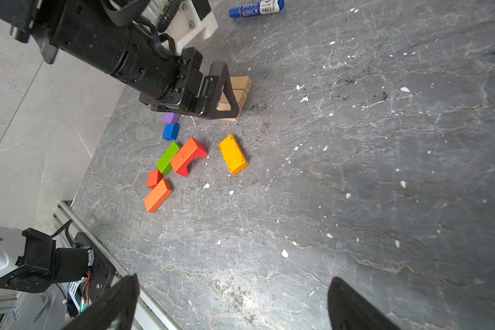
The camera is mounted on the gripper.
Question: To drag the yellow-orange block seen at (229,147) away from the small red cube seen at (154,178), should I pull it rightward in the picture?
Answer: yes

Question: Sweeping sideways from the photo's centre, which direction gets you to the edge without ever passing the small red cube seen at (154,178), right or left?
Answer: right

